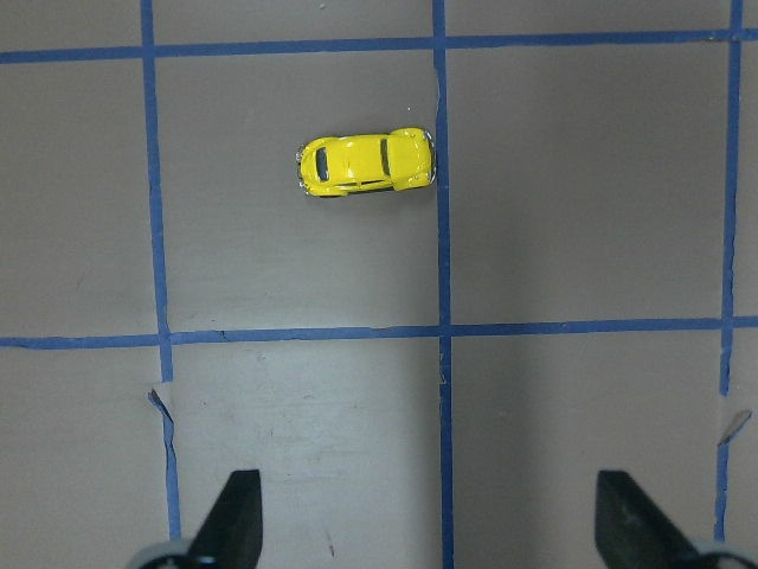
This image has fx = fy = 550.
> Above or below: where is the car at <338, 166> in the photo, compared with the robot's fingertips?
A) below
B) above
B
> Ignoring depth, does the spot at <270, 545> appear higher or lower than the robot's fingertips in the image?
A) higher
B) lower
B
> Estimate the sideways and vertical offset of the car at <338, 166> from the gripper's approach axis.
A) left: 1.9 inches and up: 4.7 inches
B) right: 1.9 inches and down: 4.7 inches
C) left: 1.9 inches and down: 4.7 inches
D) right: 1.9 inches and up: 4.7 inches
A
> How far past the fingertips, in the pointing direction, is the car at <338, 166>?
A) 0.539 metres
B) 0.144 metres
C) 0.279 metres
C
